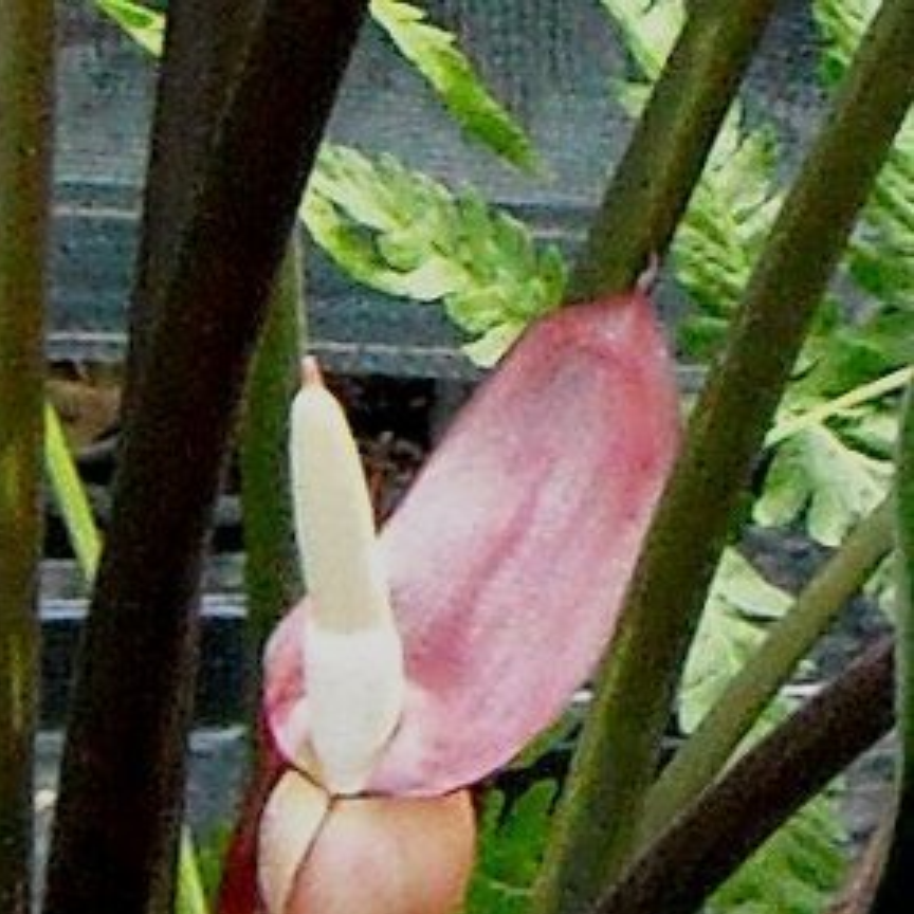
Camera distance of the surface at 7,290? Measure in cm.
~62.8 cm
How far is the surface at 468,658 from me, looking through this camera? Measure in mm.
~627 mm
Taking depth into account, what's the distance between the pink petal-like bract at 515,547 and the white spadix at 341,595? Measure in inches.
~1.3 in
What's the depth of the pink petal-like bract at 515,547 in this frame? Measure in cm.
~62.9 cm
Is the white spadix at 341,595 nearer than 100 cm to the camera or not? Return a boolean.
true
